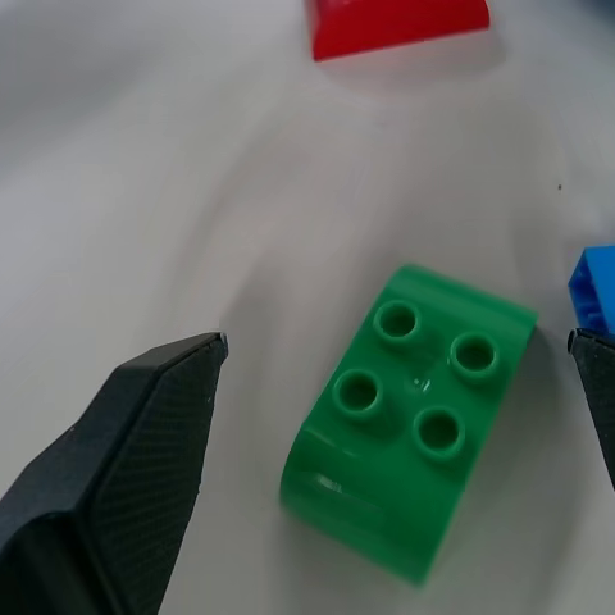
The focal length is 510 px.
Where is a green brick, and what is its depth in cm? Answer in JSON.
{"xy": [409, 487], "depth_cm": 8.5}
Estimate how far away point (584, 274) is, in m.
0.108
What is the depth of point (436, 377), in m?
0.094
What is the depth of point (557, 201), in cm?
13.1
